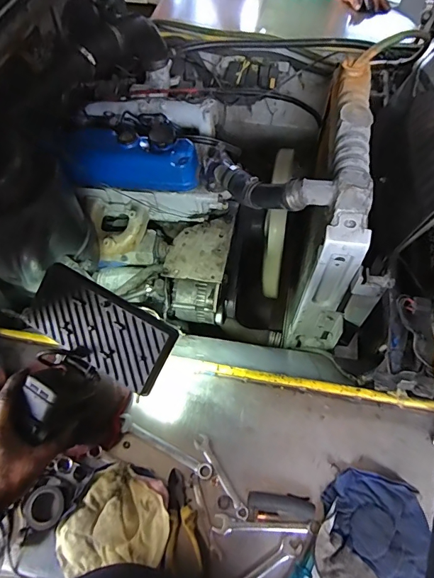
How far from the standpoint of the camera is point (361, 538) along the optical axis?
0.535m

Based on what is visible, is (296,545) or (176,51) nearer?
(296,545)

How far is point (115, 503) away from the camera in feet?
1.852

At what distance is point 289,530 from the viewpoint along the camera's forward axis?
0.548m

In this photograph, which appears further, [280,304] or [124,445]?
[280,304]

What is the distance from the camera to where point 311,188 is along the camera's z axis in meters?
0.727

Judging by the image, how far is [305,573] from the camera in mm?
518

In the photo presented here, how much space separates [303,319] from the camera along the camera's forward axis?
942 mm

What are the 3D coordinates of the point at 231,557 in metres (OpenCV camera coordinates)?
(0.019, 0.358, 0.537)

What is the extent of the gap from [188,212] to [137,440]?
1.770 ft

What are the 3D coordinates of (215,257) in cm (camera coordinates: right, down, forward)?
(-0.4, -7.3, 93.5)

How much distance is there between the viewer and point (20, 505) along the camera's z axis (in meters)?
0.568

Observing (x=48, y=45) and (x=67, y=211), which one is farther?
(x=48, y=45)

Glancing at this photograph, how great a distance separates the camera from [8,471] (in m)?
0.480

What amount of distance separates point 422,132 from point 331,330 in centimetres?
46.4

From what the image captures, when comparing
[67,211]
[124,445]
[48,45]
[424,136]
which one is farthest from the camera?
[48,45]

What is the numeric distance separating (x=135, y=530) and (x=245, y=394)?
0.246m

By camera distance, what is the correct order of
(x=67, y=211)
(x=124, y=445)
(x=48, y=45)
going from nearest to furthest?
(x=124, y=445), (x=67, y=211), (x=48, y=45)

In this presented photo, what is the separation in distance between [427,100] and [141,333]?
0.800 metres

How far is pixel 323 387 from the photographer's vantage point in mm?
654

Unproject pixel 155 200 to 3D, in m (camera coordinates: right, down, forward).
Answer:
(-0.147, -0.211, 0.964)

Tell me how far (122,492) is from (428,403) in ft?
1.574

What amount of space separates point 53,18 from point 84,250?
26.58 inches
